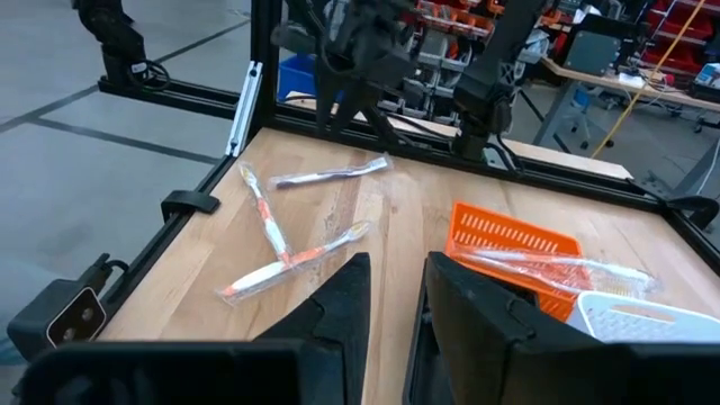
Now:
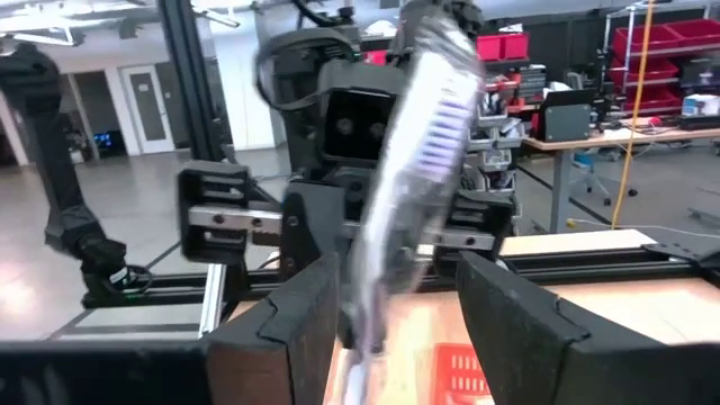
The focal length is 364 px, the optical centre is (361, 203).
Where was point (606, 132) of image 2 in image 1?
[622, 75]
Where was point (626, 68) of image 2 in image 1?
[666, 13]
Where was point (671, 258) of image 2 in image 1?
[646, 194]
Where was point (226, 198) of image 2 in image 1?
moved
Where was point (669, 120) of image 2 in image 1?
[680, 83]
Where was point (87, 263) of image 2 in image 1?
[105, 43]
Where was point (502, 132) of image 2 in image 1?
[525, 42]
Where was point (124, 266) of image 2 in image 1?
[144, 60]
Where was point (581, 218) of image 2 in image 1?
hidden
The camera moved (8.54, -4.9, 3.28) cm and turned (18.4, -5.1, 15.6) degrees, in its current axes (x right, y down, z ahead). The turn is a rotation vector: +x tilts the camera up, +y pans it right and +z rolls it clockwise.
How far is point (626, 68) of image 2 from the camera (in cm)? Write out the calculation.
Match in image 1: (666, 13)
Lens distortion: small
Corrected for the turn = (666, 13) rotated by (-18.4, 5.1, -15.6) degrees = (632, 65)
Disparity in x = 632 − 626 = 6 px, too small to triangulate
Depth by eye ≈ 381.9 cm
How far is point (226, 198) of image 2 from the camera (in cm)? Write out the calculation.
Match in image 1: it moved, so can't triangulate
Depth by eye ≈ 19.8 cm
